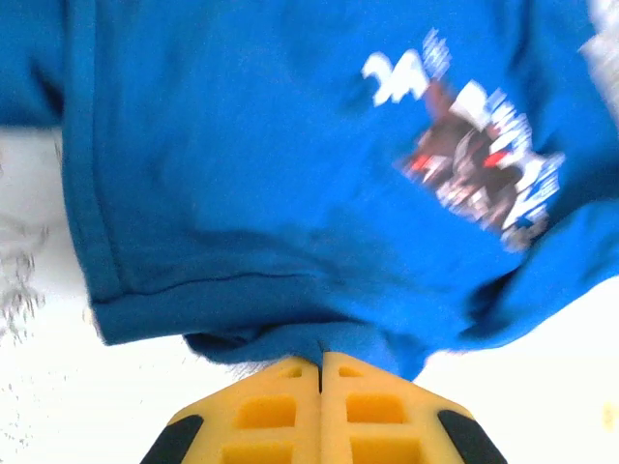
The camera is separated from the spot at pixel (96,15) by 142 millimetres.
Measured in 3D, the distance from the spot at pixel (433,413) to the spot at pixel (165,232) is 129 millimetres.
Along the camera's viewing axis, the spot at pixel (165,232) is 158 millimetres out.
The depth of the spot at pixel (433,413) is 62 millimetres.
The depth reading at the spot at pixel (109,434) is 156 millimetres.
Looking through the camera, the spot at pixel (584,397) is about 343 millimetres away.
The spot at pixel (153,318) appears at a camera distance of 145 millimetres.
